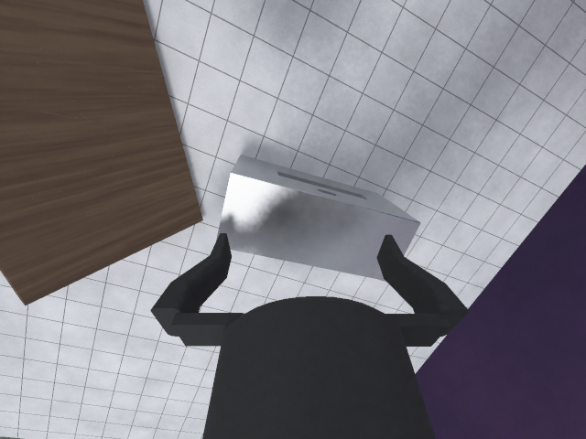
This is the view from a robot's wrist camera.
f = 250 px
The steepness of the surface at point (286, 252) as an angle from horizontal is 0°.
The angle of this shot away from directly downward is 24°.
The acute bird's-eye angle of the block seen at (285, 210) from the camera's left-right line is 17°.
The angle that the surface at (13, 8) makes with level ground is 50°.
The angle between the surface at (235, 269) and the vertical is 90°.
